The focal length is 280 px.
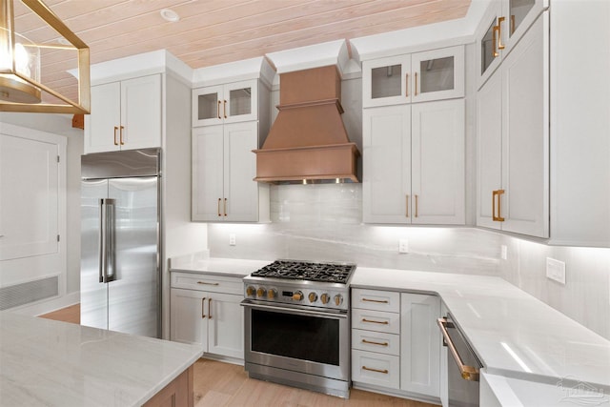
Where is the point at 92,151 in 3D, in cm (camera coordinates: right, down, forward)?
(-207, -51, 278)

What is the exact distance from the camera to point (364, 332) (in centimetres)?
211

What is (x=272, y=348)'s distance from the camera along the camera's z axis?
88.7 inches

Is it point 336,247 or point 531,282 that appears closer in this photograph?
point 531,282

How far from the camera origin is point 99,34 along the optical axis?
7.39ft

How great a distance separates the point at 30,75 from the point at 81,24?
61.2 inches

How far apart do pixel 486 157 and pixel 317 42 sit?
1.61 meters

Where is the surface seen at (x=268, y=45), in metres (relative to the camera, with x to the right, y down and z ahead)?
(-0.32, -1.36, 2.44)

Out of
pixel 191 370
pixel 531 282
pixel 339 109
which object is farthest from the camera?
pixel 339 109

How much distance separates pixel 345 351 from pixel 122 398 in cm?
161

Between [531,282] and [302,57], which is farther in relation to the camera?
[302,57]

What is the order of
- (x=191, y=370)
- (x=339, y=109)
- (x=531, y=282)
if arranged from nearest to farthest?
1. (x=191, y=370)
2. (x=531, y=282)
3. (x=339, y=109)

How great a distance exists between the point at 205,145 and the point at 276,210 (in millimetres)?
957

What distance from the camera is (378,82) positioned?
7.67ft

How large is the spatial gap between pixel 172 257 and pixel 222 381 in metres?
1.14

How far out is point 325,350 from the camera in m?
2.13

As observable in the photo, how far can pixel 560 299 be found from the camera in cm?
149

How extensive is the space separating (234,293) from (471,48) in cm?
268

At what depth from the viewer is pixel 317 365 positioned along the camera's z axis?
2.14 metres

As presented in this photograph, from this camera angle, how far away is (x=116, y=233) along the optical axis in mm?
2596

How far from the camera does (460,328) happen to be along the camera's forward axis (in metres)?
1.36

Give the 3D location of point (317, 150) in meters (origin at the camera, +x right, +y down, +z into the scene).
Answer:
(0.10, -0.43, 2.31)

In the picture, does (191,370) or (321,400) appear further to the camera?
(321,400)
